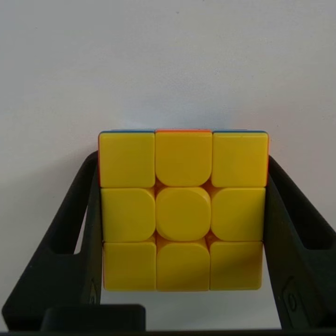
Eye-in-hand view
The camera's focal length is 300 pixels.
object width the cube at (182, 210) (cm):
2
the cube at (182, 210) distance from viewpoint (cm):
11
